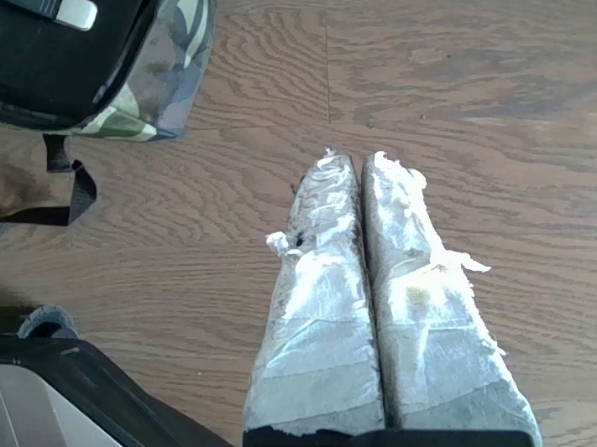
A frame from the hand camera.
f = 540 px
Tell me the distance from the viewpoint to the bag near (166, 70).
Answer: about 52.7 cm
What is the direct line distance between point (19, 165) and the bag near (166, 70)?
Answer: about 23.4 cm
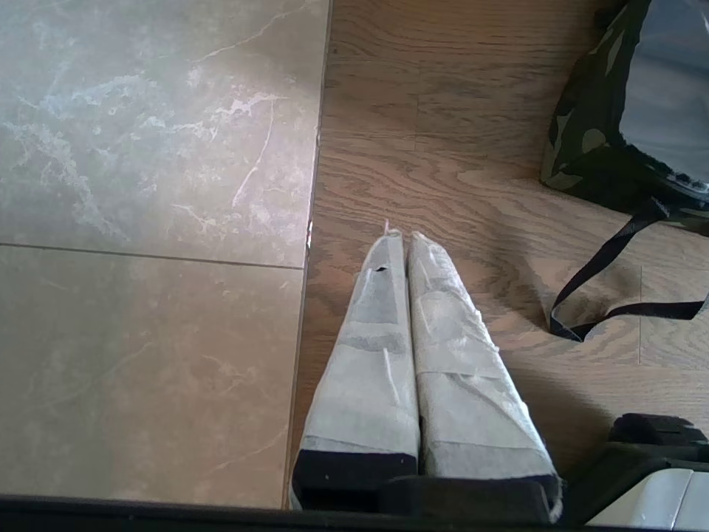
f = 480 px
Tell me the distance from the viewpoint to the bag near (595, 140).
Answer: about 48.8 cm
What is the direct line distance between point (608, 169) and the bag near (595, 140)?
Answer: about 4.1 cm
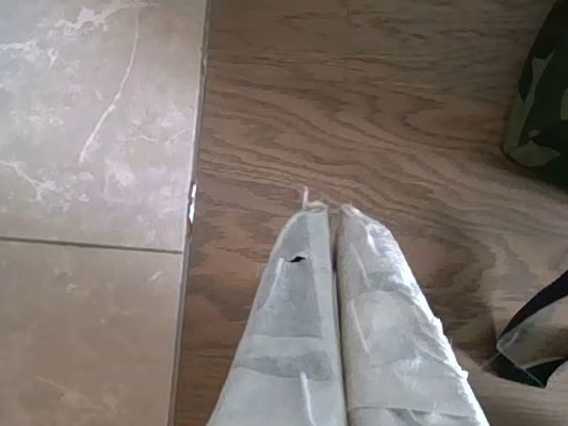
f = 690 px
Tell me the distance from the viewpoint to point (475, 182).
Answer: about 62.8 cm
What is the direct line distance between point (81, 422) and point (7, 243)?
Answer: about 17.1 cm
